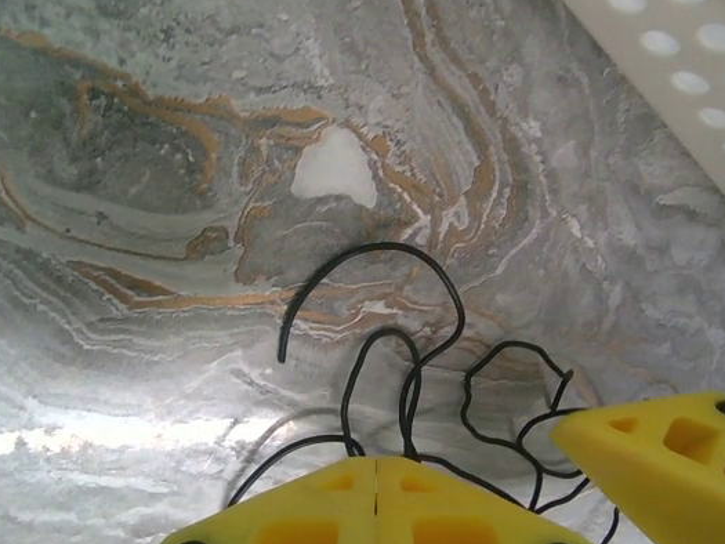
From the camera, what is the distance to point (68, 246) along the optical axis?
0.360 ft

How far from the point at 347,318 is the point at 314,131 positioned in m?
0.046

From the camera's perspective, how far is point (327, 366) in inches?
5.48

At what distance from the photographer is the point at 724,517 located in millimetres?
118

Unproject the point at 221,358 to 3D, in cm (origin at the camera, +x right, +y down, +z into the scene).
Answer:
(-3.3, 2.0, 12.8)

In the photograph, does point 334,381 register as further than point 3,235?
Yes

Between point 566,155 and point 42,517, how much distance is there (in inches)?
6.31

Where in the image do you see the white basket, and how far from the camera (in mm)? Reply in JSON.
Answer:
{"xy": [692, 76], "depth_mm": 129}

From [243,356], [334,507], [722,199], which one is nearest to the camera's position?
[334,507]

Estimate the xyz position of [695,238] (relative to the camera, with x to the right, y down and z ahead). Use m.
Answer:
(0.113, -0.012, 0.182)

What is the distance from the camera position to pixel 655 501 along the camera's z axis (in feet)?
0.432

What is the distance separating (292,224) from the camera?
127 millimetres

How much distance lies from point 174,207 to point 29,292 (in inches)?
1.30

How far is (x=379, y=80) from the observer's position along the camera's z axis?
0.126m

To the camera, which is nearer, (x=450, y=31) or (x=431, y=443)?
(x=450, y=31)

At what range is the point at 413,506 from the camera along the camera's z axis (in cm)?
7.2

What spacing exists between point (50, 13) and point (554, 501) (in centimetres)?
19.9

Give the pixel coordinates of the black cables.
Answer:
(417, 367)

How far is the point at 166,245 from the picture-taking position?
0.117 meters
